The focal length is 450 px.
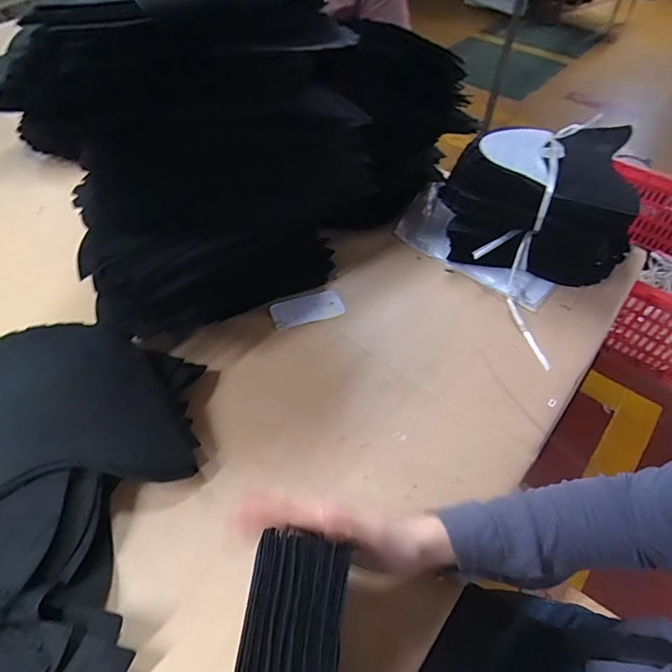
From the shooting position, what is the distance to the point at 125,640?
1.316ft

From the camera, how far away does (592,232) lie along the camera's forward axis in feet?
1.868

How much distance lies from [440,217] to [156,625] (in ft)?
2.262

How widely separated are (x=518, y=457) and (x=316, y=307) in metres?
0.328

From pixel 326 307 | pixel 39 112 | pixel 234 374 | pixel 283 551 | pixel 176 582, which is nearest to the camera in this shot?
pixel 283 551

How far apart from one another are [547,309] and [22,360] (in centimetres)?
68.0

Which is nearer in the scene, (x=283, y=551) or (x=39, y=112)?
(x=283, y=551)

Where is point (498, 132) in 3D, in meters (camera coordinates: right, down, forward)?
(0.238, -0.298, 0.656)

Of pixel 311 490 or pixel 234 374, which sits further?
pixel 234 374

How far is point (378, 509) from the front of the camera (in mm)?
470

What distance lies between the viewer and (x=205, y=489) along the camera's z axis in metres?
0.486

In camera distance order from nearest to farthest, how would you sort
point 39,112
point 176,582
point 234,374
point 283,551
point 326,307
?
point 283,551
point 39,112
point 176,582
point 234,374
point 326,307

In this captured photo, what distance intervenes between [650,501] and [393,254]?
1.525ft

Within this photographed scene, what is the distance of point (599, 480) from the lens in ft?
1.410

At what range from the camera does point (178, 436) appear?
0.486 metres

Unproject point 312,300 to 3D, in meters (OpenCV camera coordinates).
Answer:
(-0.035, -0.052, 0.659)

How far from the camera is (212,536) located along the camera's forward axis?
1.511 ft

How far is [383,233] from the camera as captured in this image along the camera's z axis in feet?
2.412

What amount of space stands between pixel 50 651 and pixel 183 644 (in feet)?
0.353

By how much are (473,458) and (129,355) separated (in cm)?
41.6

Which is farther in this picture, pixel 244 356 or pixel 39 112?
pixel 244 356

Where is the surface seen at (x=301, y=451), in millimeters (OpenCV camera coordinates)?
(-40, 132, 512)

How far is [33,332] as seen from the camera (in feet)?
1.759
